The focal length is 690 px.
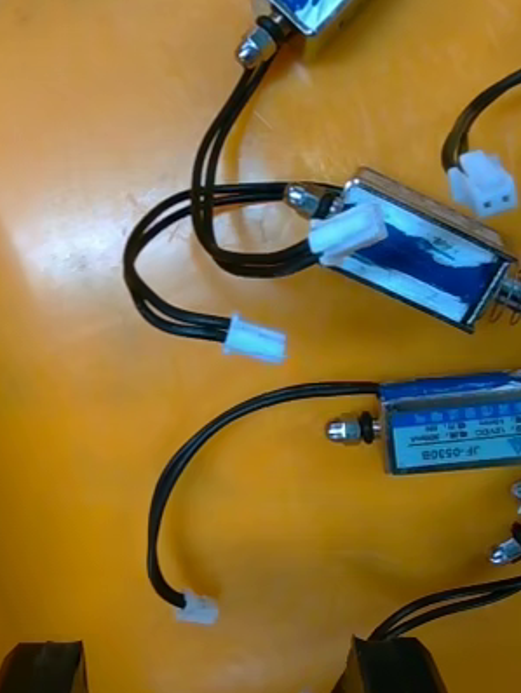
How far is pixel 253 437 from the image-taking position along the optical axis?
0.139 meters

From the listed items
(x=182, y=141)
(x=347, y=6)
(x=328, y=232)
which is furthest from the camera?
(x=182, y=141)

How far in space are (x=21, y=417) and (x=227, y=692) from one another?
7.4cm

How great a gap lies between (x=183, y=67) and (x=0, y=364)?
2.83 inches

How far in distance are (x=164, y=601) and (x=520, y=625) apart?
72 mm

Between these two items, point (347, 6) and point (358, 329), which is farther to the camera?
point (358, 329)

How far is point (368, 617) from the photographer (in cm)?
14.1

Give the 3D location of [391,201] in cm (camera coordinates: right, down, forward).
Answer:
(2.1, -2.3, 11.2)

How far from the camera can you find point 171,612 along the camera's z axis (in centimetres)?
14.7

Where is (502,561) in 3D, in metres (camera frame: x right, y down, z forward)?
(0.044, 0.039, 0.128)

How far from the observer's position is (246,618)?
0.475ft

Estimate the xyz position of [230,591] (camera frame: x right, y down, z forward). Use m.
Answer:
(-0.006, 0.051, 0.144)

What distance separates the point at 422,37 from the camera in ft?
0.408

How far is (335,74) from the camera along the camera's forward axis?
127mm

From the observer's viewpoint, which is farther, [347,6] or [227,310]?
[227,310]

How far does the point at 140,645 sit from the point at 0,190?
0.102 metres

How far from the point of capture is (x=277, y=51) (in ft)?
0.405

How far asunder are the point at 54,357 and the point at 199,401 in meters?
0.032

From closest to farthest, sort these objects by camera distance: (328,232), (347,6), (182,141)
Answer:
(328,232) → (347,6) → (182,141)

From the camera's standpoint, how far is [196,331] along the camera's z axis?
9.5 centimetres

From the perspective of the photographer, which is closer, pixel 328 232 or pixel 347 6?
pixel 328 232

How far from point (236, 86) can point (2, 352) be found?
73 mm

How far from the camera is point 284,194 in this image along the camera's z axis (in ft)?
0.395
